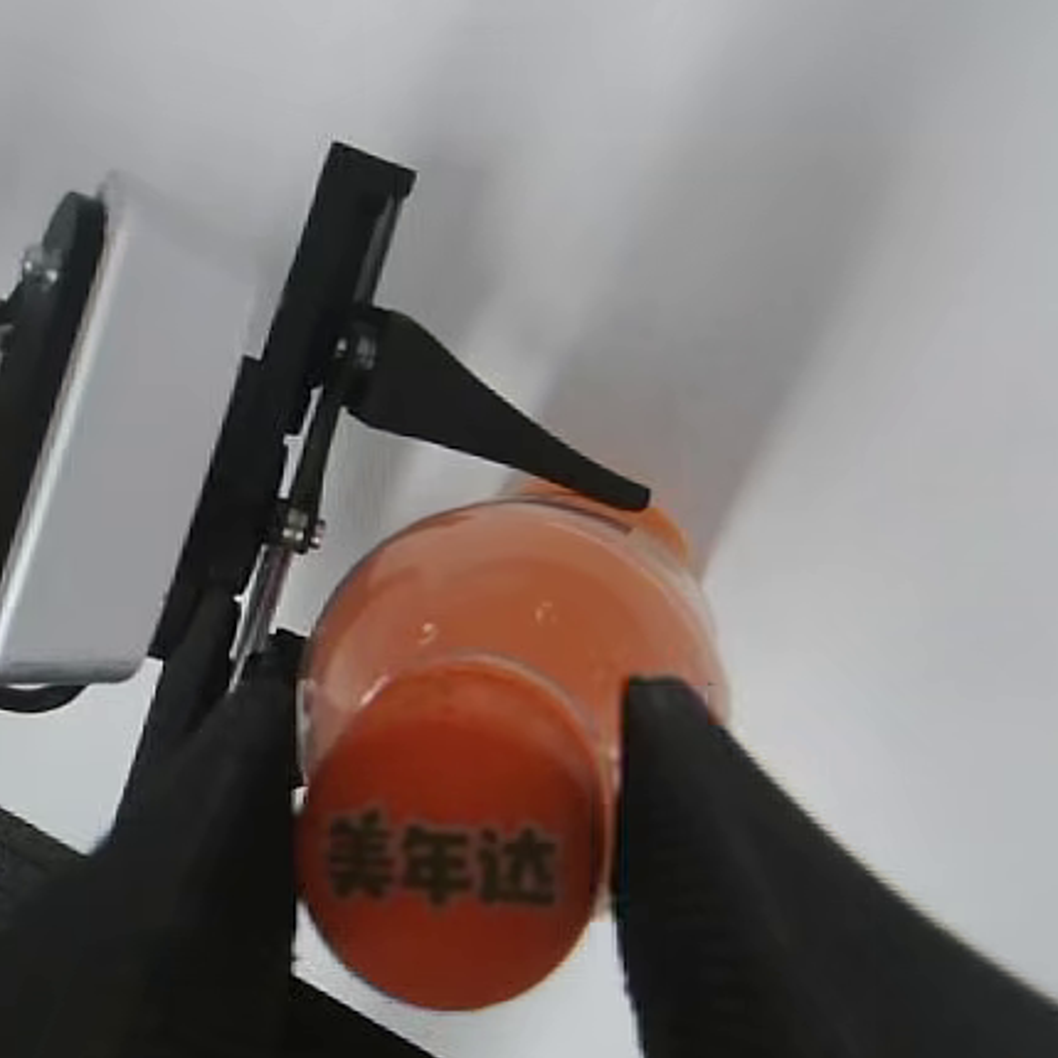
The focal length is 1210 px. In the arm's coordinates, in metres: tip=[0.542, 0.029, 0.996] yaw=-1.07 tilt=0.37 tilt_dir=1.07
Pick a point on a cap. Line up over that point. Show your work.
Cap: pixel (459, 866)
Where the gripper would land: (465, 775)
Offset right in the picture: about 0.002 m
Offset up in the picture: about -0.005 m
Picture right, in the arm's axes = (cos(yaw), sin(yaw)) = (cos(-1.07), sin(-1.07)) = (0.480, -0.877)
Picture up, in the arm's axes = (-sin(yaw), cos(yaw)) = (0.877, 0.480)
Move = offset right * picture right + offset up * picture up = 0.002 * (0.480, -0.877) + (-0.005) * (0.877, 0.480) = (-0.003, -0.004) m
Target = tip + move = (0.542, 0.029) + (-0.003, -0.004) = (0.539, 0.025) m
Distance to move = sqrt((-0.003)^2 + (-0.004)^2) = 0.005 m
Lined up before moving (within 0.02 m)? 0.005 < 0.02, so yes
